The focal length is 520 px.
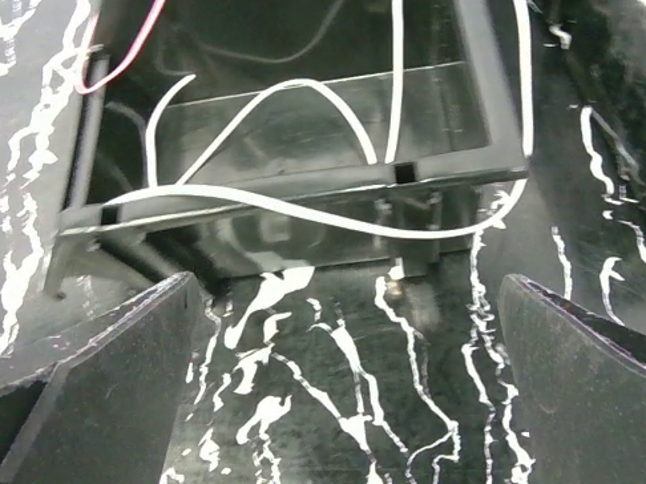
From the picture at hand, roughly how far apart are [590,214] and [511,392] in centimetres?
8.2

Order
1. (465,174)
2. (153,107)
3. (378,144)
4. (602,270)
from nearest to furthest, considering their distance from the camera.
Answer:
(465,174) < (602,270) < (378,144) < (153,107)

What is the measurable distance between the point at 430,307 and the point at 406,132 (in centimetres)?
8.5

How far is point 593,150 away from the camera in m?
0.222

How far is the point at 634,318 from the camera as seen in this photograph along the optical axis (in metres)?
0.192

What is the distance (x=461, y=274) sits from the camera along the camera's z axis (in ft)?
0.694

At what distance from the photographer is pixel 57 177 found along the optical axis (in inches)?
10.69

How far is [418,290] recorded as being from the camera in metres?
0.213

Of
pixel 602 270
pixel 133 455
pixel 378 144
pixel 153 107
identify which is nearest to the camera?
pixel 133 455

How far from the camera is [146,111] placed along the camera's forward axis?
26.0 cm

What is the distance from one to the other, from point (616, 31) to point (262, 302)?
17.5 cm

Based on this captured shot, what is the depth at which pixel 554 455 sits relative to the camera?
108mm

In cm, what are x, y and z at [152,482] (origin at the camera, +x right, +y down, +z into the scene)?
(-3.8, 5.3, 12.0)

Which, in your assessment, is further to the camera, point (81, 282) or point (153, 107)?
point (153, 107)

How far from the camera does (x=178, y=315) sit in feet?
0.444

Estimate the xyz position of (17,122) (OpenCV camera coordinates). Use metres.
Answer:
(-0.168, -0.066, 0.292)

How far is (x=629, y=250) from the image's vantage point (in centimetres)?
20.3

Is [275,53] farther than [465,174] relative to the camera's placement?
Yes

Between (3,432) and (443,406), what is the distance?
0.154m

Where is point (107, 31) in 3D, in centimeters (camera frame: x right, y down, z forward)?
(-9.4, -9.2, 22.7)

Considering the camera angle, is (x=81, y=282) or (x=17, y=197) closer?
(x=81, y=282)

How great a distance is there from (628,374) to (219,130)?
0.221 metres

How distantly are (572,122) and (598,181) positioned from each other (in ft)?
0.105
